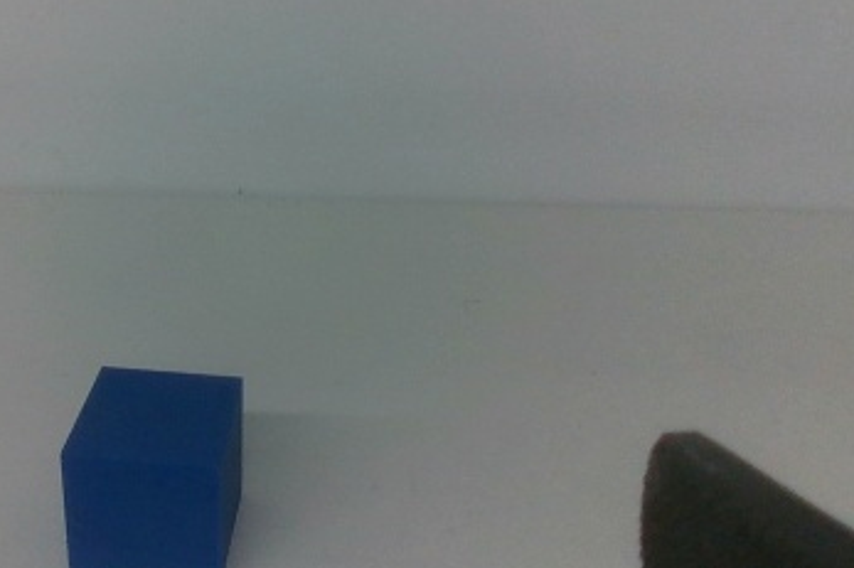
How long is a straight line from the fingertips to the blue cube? around 23.3 cm
